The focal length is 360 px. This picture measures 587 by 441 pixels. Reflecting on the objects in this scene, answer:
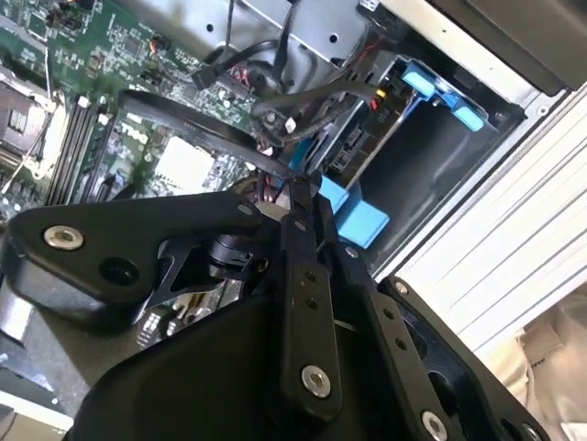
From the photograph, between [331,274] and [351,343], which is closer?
[351,343]

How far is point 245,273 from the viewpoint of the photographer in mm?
108

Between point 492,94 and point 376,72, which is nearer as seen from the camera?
point 492,94

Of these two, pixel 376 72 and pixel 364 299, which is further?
pixel 376 72

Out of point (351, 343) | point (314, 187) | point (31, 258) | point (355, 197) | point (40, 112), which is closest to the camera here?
point (31, 258)

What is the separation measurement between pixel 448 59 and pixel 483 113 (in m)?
0.03

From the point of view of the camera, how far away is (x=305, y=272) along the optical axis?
0.09 metres

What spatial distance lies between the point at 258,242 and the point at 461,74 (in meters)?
0.14

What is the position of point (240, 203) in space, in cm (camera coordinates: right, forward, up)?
(-1.6, 11.2, 0.5)

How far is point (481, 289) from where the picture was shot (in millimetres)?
424

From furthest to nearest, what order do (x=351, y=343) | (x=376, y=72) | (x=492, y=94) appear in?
1. (x=376, y=72)
2. (x=492, y=94)
3. (x=351, y=343)

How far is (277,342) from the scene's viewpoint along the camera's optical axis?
7.2cm

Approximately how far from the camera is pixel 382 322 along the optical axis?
86 mm

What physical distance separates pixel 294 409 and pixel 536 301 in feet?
1.54

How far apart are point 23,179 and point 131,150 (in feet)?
0.41

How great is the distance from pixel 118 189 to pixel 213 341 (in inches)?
13.37

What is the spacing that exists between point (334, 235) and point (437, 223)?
3.81 inches

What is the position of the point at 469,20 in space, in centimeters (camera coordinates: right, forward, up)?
(7.6, 15.4, 8.5)

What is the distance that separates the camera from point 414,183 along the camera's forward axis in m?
0.25

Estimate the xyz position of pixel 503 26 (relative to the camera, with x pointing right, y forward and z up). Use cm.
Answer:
(9.0, 15.3, 8.2)

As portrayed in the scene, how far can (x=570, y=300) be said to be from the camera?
65.0 centimetres

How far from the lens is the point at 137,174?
0.36 m

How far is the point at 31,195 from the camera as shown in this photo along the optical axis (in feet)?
1.24
